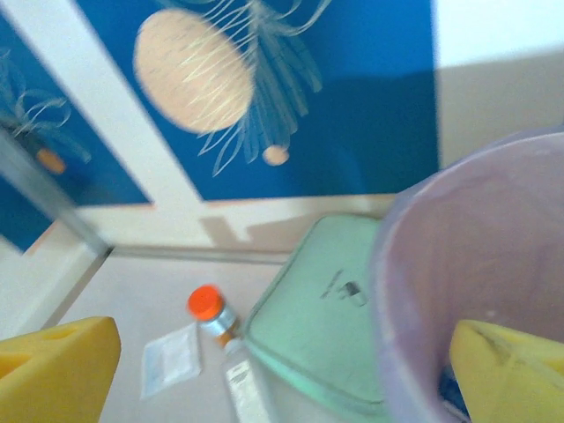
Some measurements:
To center on the bin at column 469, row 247, the arm must translate right.
The remaining forward travel before the fingers are even with the white label at column 249, row 405 is 0.205 metres.
Relative to the end effector, the white label at column 249, row 405 falls on the left.
To be level with the bin, the gripper must still advance 0.200 metres.
